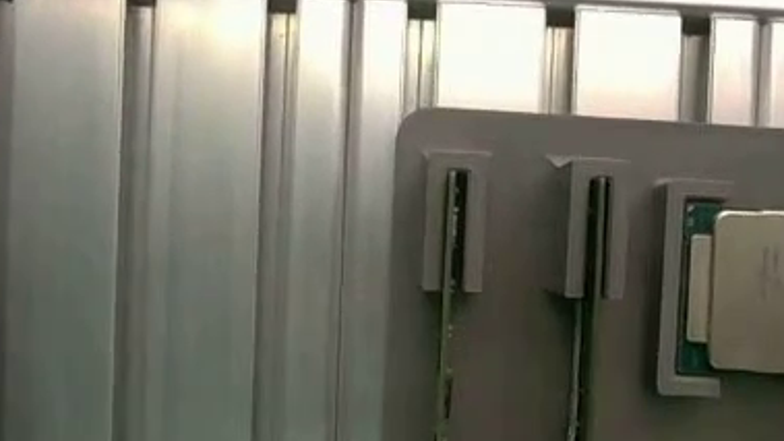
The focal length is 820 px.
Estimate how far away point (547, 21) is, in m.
0.239
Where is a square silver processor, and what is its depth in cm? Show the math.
Pixel: (782, 263)
Opposite edges: (777, 373), (783, 212)
Apparent size = √((783 - 777)² + (373 - 212)²) = 161 px
True size ≈ 4.3 cm
Depth = focal length · true size / apparent size = 820 · 4.3 / 161 = 21.9 cm
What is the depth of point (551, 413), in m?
0.229
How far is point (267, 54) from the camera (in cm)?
23.6
